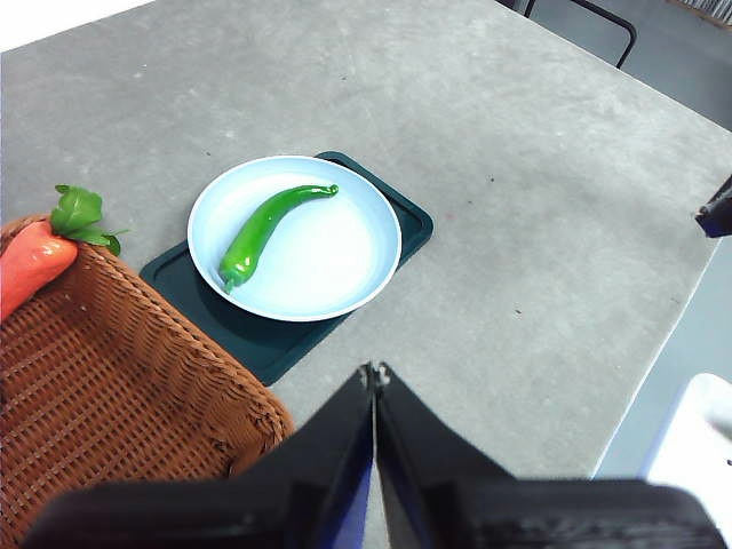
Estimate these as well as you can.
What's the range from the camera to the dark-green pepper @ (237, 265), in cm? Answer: Looks like 45.6 cm.
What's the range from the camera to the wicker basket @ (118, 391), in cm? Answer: Looks like 39.5 cm.
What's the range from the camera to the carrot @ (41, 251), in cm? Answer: Looks like 38.5 cm.
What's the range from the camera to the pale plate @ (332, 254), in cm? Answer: Looks like 51.5 cm.
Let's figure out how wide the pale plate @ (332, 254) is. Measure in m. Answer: The pale plate @ (332, 254): about 0.202 m.
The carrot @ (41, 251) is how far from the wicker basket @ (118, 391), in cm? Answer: My estimate is 11.9 cm.
